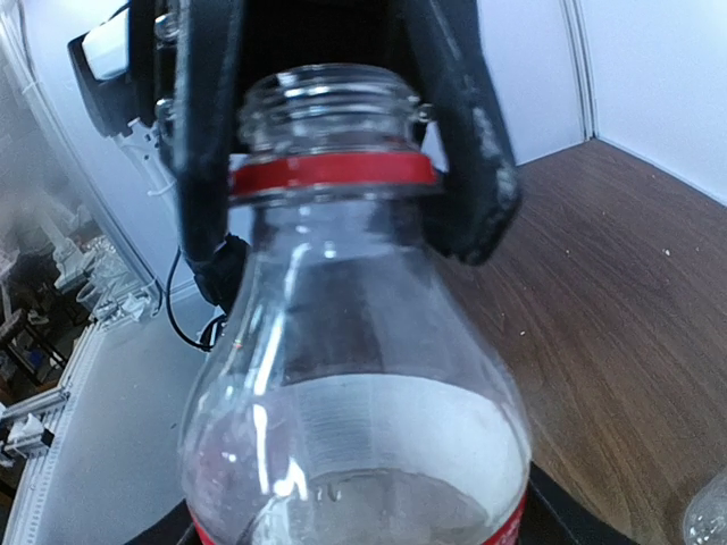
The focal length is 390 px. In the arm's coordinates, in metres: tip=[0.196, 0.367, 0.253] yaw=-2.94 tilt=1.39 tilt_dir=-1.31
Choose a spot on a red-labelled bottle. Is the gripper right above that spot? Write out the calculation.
Red-labelled bottle: at (352, 375)
Going straight down, the gripper lands at: (375, 476)
Offset right in the image ≈ 0.012 m (measured in the arm's xy plane; from this camera angle, the point appears left of the landing spot)
Offset up in the image ≈ -0.003 m
Image right, in the arm's axes = (cos(yaw), sin(yaw)) = (cos(-2.94), sin(-2.94)) = (-0.980, -0.200)
Image up, in the arm's axes = (-sin(yaw), cos(yaw)) = (0.200, -0.980)
Move = offset right × image right + offset up × image up = 0.012 × (-0.980, -0.200) + (-0.003) × (0.200, -0.980) = (-0.012, 0.001) m
New position = tip + move = (0.196, 0.367) + (-0.012, 0.001) = (0.184, 0.368) m
Length of the move = √((-0.012)² + 0.001²) = 0.012 m
Lined up (within 0.02 m)? 0.012 < 0.02, so yes
